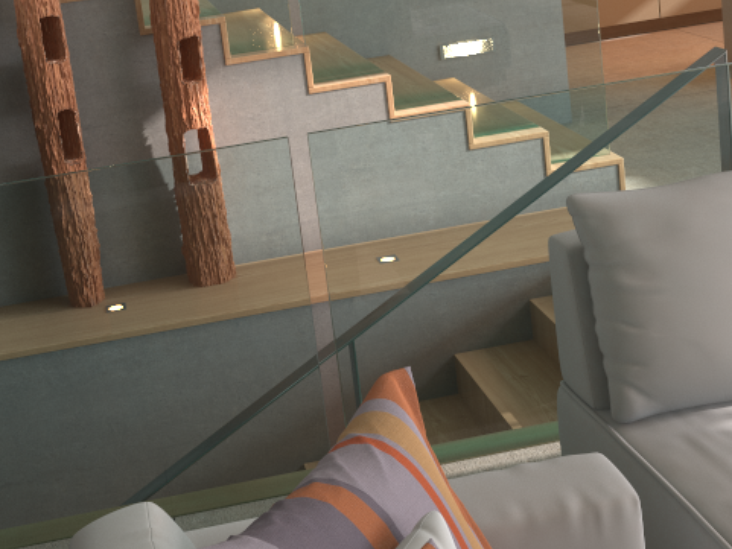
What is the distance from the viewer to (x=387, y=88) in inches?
217

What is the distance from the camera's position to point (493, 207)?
3580 mm

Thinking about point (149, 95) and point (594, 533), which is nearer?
point (594, 533)

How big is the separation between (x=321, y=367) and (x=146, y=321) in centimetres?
183

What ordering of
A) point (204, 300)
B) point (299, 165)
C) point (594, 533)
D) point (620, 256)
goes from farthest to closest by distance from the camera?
1. point (299, 165)
2. point (204, 300)
3. point (620, 256)
4. point (594, 533)

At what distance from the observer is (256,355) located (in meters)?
3.56

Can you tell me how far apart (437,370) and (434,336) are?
0.32ft

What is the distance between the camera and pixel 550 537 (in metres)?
2.34

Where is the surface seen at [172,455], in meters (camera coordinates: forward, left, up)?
(3.59, 0.51, -0.48)

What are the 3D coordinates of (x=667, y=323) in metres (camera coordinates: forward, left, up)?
(2.94, -0.64, -0.10)

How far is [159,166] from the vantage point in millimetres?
3349

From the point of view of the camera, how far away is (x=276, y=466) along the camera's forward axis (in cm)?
367

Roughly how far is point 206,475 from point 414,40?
8.34 feet

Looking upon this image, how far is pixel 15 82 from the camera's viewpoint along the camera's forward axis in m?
5.18

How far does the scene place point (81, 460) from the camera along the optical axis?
354 cm

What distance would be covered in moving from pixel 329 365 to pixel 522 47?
5.25 ft

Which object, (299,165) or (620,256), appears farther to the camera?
(299,165)

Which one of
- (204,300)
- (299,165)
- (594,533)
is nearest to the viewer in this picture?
(594,533)

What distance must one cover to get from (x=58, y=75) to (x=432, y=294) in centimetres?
210

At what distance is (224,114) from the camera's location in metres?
5.41

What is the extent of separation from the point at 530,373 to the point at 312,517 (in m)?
1.91

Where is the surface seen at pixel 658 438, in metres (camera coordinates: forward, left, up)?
(2.93, -0.61, -0.34)

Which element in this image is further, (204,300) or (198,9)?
(198,9)
